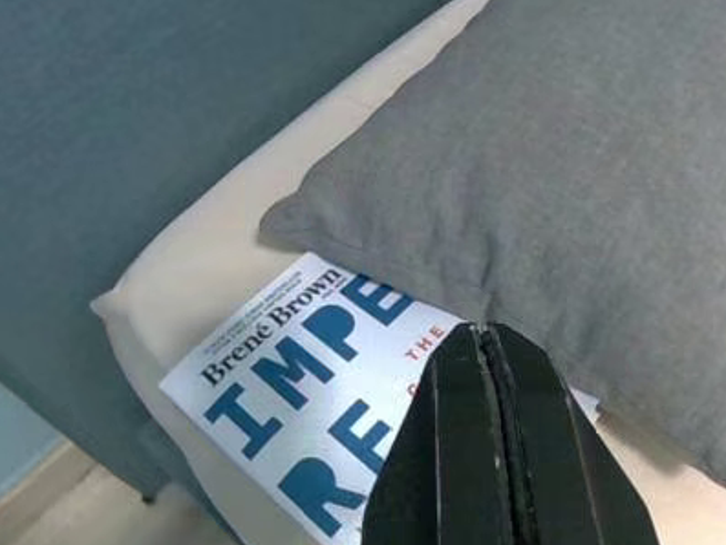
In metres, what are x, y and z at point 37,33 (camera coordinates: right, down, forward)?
(-0.164, -0.121, 0.385)

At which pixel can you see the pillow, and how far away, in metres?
(642, 149), 0.361 metres

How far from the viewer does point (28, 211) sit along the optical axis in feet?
1.47

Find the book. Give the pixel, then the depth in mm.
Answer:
(304,405), 413 mm

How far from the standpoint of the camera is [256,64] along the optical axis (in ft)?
1.68

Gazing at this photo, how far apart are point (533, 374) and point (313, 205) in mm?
336

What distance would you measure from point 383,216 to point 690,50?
19.5 centimetres

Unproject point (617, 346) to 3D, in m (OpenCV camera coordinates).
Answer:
(0.119, 0.035, 0.340)

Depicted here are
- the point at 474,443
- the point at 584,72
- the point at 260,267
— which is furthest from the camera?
the point at 260,267

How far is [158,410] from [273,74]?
24.2 cm

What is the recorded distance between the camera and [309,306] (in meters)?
0.45

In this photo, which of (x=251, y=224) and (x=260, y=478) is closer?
(x=260, y=478)

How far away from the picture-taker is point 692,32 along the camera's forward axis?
404 mm

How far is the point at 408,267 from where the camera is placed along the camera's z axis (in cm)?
40.6

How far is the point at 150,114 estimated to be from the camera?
471 millimetres

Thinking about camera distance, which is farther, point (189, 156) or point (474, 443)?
point (189, 156)

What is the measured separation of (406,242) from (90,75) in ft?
0.66

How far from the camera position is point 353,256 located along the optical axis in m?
0.43

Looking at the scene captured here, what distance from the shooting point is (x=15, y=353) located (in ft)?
1.70
